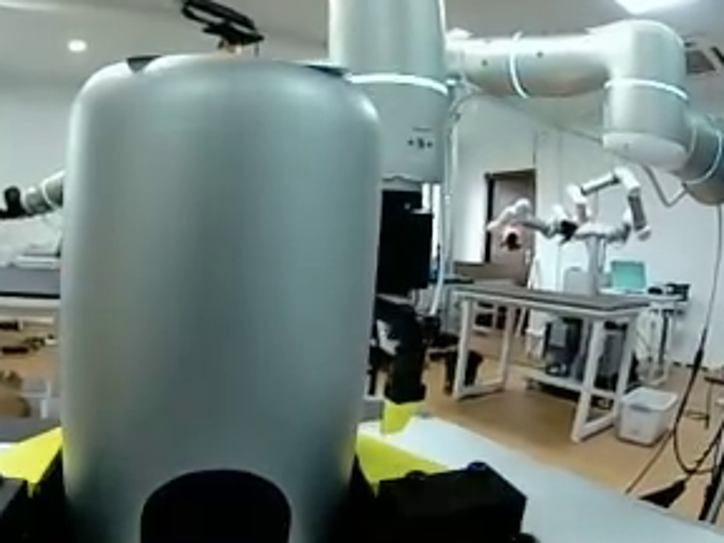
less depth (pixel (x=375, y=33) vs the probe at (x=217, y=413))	probe at (x=217, y=413)
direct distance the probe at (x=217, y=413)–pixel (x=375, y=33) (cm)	36
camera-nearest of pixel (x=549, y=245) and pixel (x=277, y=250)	pixel (x=277, y=250)
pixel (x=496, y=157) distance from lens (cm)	659
